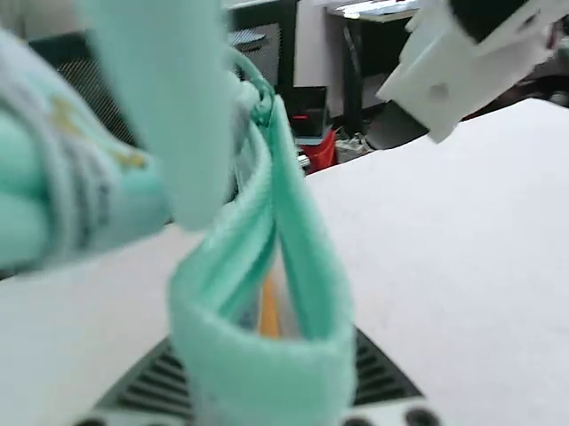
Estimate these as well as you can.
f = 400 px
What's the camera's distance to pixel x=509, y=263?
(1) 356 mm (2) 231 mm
1
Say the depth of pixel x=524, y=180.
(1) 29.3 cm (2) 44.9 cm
2
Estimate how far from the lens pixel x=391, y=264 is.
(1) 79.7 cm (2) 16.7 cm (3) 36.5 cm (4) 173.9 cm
3
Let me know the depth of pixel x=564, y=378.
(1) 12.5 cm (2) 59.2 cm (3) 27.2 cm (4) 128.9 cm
3
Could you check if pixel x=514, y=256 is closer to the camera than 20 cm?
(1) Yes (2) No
2
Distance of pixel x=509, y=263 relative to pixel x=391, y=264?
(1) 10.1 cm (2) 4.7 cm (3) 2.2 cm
1
